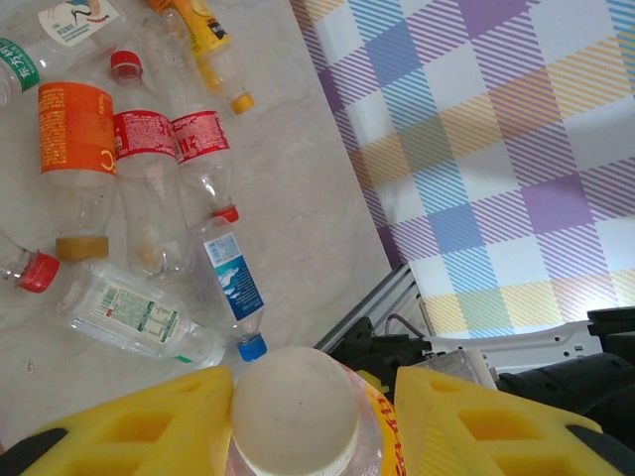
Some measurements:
[request] Is it pixel x=419, y=270 or pixel x=267, y=135 that's farther from the camera?
[reply] pixel x=419, y=270
[request] Quick one: depth of pixel x=458, y=242? Measure in cm. Leave out the unit.
[reply] 76.3
[request] Depth estimate for pixel x=240, y=385, please. Measure in cm. Leave out the unit.
[reply] 9.0
